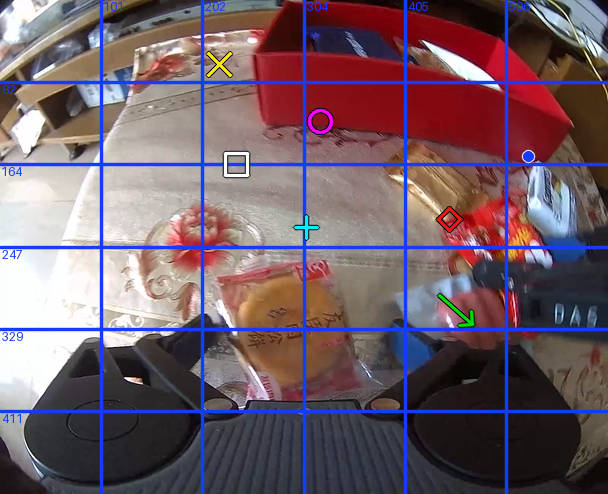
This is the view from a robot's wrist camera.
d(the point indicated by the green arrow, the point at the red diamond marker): 7.4 cm.
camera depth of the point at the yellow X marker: 27.3 cm.
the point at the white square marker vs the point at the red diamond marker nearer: The point at the red diamond marker.
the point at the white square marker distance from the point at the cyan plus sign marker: 7.5 cm.
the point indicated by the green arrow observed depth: 12.8 cm.
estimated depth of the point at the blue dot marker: 19.5 cm.
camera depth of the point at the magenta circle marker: 20.9 cm.
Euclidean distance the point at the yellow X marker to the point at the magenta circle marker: 17.9 cm.
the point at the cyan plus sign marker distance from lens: 17.5 cm.
